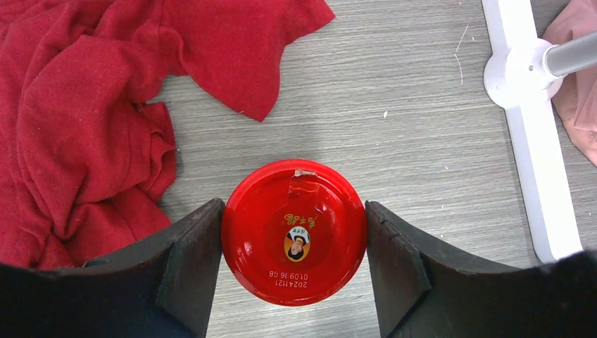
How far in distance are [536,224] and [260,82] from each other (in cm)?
28.0

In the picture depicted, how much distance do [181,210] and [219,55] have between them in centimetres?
13.2

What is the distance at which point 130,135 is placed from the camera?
0.218m

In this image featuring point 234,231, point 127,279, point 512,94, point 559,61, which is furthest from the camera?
point 512,94

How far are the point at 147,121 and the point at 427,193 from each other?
248 mm

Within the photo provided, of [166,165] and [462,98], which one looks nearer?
[166,165]

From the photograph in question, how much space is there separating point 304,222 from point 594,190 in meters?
0.327

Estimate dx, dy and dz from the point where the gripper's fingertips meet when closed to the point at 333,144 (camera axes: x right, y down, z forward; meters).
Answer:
(0.034, -0.041, 0.122)

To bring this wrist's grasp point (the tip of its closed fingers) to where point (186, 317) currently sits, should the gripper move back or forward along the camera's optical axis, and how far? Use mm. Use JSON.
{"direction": "back", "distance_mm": 56}

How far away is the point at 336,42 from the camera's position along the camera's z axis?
27.1 cm

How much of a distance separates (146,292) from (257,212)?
66 mm

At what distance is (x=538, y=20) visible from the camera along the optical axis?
286mm

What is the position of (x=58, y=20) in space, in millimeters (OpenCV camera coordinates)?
(-161, -101, 202)

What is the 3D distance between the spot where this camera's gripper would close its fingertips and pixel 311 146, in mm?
127

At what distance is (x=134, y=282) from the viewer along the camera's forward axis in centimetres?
6.4

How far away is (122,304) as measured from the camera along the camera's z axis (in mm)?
60

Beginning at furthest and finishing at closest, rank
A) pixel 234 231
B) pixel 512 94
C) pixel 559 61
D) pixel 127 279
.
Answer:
1. pixel 512 94
2. pixel 559 61
3. pixel 234 231
4. pixel 127 279

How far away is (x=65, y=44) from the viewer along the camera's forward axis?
0.661 ft

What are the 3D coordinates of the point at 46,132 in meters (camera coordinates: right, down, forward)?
(-0.159, -0.024, 0.190)

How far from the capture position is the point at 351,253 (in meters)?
0.136

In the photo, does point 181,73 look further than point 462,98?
No

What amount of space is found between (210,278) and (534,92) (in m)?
0.297

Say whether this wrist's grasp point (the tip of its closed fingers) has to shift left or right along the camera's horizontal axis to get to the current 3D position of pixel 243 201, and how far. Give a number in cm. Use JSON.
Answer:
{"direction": "left", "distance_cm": 2.1}

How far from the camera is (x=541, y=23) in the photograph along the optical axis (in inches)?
11.26

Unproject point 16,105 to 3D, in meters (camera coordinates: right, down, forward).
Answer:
(-0.191, -0.044, 0.204)

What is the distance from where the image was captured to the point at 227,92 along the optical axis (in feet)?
0.810
